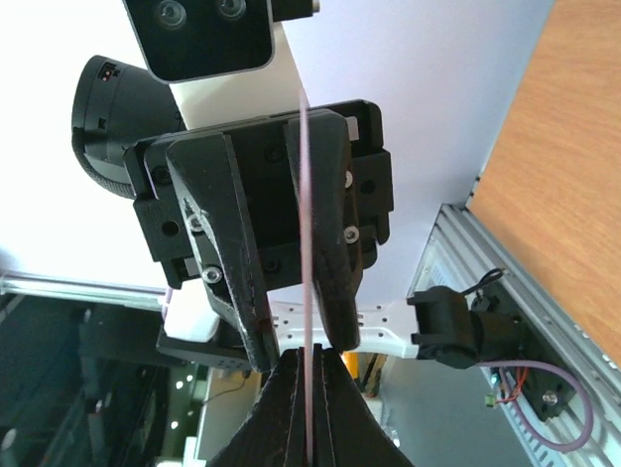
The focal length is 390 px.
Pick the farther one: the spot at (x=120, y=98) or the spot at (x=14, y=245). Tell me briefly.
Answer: The spot at (x=14, y=245) sits farther back.
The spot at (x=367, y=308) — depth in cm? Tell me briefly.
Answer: Approximately 48.3cm.
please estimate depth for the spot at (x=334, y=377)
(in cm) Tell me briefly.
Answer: It's 7.6cm away.
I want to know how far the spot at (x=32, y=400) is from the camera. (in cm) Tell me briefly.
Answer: Its depth is about 335.4cm.
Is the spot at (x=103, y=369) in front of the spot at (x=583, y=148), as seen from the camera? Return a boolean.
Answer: False
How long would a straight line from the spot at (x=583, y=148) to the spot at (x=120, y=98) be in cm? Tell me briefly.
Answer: It's about 48.3cm.
